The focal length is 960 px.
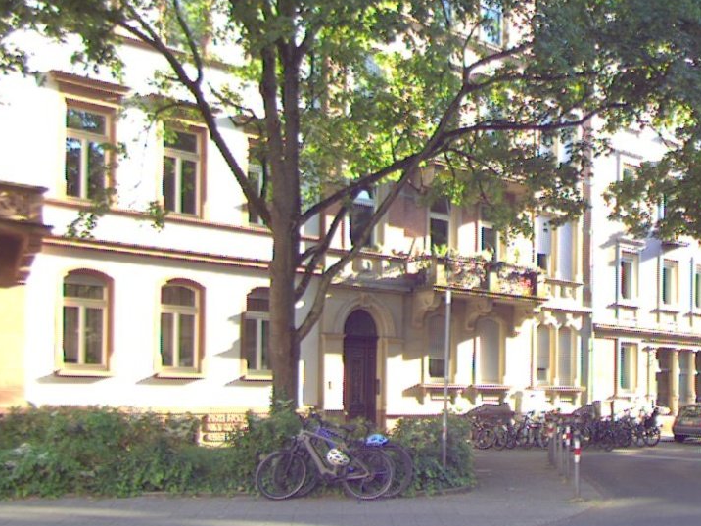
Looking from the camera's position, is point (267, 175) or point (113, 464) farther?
point (267, 175)

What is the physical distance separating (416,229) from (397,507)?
18806 mm

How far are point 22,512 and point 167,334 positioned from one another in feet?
44.8

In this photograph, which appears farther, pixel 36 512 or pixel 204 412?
pixel 204 412

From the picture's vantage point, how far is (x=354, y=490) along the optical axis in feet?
43.2

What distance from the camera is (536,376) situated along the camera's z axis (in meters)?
33.2

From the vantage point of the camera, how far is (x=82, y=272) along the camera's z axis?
78.9 feet

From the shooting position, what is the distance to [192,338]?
25.6 metres

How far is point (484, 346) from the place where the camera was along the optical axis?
104 ft

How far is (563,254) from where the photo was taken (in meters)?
34.5

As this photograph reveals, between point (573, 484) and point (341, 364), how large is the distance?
14.2 metres

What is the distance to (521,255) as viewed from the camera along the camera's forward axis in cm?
3109

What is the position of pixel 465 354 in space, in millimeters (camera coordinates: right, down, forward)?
(3786, 2839, 31025)

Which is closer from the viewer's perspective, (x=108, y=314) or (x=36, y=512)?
(x=36, y=512)

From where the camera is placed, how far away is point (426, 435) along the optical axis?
14514mm

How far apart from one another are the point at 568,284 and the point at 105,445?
76.0ft

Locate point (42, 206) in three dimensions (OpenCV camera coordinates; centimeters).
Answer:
(-693, -117, 2345)

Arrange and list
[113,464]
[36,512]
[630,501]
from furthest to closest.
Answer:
[113,464] → [630,501] → [36,512]

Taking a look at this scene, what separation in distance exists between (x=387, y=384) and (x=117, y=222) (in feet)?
29.8

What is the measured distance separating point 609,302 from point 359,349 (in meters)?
11.7

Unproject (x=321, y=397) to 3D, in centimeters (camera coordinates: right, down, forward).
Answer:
(-75, 365, 2728)

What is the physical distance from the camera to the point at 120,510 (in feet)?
38.8

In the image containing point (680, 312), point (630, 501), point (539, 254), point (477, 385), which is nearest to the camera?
point (630, 501)
